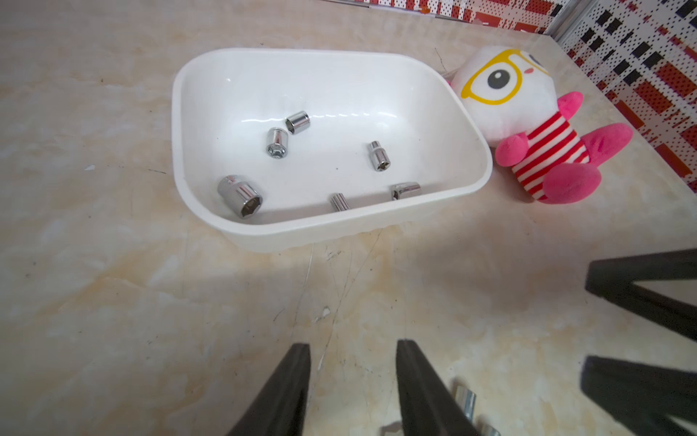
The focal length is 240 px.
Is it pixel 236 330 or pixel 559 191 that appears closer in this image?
pixel 236 330

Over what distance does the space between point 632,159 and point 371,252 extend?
49.4cm

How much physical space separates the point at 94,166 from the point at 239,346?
186 millimetres

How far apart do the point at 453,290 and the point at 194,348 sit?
0.686ft

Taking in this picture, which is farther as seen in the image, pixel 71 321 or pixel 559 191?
pixel 559 191

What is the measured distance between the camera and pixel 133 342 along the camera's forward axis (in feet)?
0.520

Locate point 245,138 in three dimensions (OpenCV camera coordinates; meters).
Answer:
(-0.106, -0.072, 0.244)

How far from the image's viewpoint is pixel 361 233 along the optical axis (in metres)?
0.230

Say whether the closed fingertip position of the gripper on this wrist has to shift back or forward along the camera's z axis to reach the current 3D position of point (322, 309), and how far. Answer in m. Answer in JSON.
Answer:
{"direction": "forward", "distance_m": 0.097}

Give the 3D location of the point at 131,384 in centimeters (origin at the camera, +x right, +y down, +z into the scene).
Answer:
(-13.4, 9.7, 14.9)

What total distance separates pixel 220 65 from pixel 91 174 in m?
0.134

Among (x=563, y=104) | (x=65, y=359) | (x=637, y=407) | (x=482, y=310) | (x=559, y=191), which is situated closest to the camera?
(x=637, y=407)

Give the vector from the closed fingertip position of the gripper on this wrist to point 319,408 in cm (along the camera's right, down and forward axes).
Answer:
(-2.2, 7.0, 6.9)

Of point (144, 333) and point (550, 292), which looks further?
point (550, 292)

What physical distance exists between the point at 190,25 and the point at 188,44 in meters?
0.040

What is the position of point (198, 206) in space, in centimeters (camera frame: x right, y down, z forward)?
(-8.7, -0.5, 13.8)

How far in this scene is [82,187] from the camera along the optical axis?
0.636 ft

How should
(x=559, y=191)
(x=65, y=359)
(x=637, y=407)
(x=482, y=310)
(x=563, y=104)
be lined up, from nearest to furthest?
(x=637, y=407) < (x=65, y=359) < (x=482, y=310) < (x=559, y=191) < (x=563, y=104)

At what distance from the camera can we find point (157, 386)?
151mm

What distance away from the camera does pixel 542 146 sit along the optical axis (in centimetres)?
25.9

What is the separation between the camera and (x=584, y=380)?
0.088m

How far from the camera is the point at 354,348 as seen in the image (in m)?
0.185

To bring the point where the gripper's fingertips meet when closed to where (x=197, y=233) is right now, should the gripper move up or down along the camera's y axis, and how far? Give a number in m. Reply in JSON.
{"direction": "up", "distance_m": 0.037}

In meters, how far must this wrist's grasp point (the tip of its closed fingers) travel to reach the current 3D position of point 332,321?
0.100

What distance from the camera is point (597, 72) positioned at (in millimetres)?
558

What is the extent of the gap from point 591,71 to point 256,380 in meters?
0.850

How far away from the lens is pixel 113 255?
17.8cm
